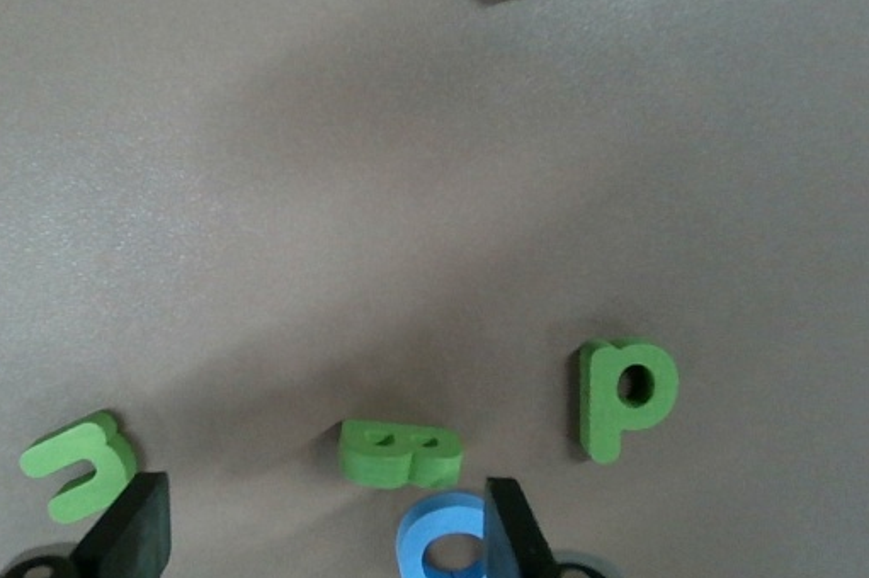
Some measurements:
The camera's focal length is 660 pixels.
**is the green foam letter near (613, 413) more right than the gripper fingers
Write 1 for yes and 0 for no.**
1

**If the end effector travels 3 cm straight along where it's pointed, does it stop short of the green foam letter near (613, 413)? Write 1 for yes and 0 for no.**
0

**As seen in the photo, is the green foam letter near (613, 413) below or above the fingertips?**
above

